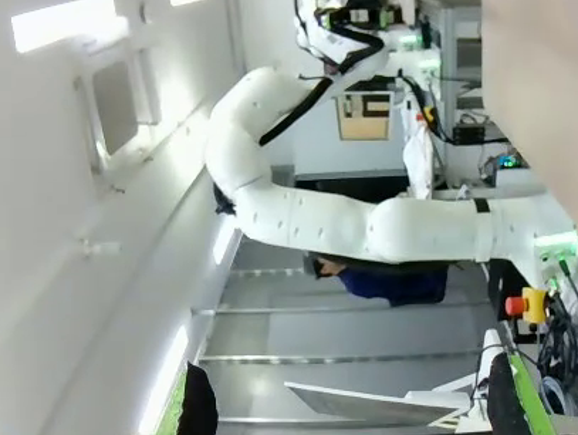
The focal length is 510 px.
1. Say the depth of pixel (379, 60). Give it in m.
It's 1.007 m away.
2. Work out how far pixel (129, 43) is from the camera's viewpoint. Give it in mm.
Approximately 3102 mm.
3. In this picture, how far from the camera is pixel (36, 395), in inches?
Its depth is about 82.2 in.
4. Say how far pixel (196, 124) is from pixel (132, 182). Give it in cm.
Approximately 120.7 cm.
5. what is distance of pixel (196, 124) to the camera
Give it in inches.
Looks like 165.5 in.
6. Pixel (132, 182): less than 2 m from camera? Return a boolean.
False
